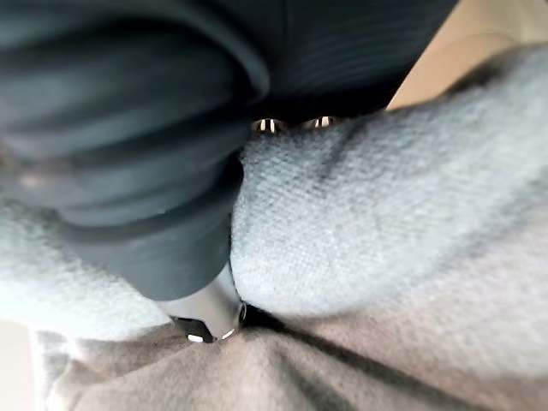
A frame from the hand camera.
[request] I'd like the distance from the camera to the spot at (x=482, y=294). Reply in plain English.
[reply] The camera is separated from the spot at (x=482, y=294) by 7 cm.
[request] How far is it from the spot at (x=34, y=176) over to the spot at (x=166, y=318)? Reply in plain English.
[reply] As the crow flies, the spot at (x=34, y=176) to the spot at (x=166, y=318) is 6 cm.
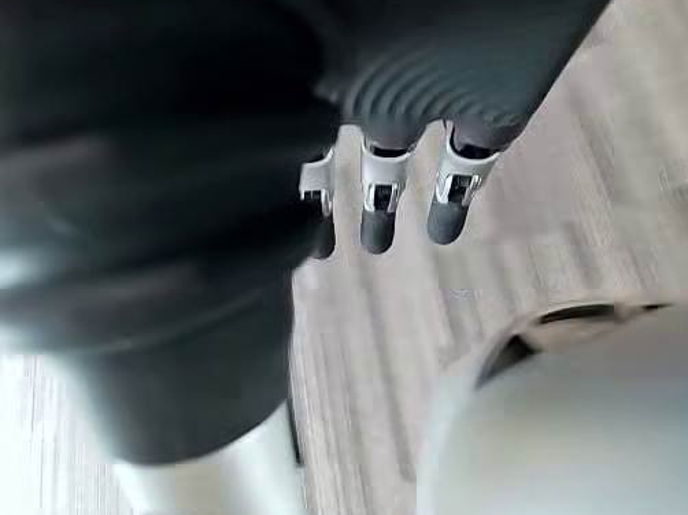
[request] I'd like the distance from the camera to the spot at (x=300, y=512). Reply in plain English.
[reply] The camera is separated from the spot at (x=300, y=512) by 8 cm.
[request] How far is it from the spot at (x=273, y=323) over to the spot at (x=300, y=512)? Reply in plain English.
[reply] As the crow flies, the spot at (x=273, y=323) to the spot at (x=300, y=512) is 4 cm.
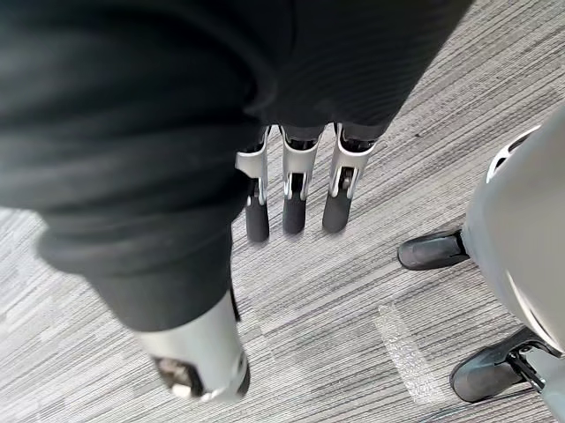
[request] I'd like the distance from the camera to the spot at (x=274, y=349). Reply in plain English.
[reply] The camera is separated from the spot at (x=274, y=349) by 64 cm.
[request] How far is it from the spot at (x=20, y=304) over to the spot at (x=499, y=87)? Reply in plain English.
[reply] As the crow flies, the spot at (x=20, y=304) to the spot at (x=499, y=87) is 164 cm.
